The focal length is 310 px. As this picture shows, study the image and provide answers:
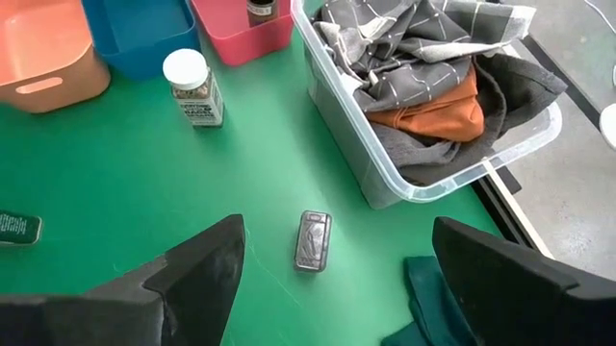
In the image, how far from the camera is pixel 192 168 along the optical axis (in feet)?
1.353

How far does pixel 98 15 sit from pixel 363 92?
0.403m

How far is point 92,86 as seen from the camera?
16.26 inches

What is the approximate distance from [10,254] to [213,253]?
17.45 inches

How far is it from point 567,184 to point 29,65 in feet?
6.092

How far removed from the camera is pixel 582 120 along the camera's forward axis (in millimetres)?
1537

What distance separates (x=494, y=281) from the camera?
76 mm

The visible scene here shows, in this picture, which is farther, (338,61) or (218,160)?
(218,160)

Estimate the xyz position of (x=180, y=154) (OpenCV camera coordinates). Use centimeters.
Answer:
(-17.6, -2.8, 41.8)

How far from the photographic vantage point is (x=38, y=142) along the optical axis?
41.0 centimetres

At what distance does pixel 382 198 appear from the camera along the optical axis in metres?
0.362

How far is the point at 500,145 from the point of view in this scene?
30.6cm

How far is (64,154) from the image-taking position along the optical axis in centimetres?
40.8

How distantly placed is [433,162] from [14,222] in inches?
17.67

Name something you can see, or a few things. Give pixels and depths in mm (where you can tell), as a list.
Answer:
- teal cloth (434, 287): 358 mm
- clear bin (521, 135)
- grey tin (313, 239): 309 mm

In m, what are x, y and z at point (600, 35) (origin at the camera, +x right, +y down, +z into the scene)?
(1.637, -0.796, 1.757)

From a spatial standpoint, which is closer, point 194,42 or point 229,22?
point 194,42
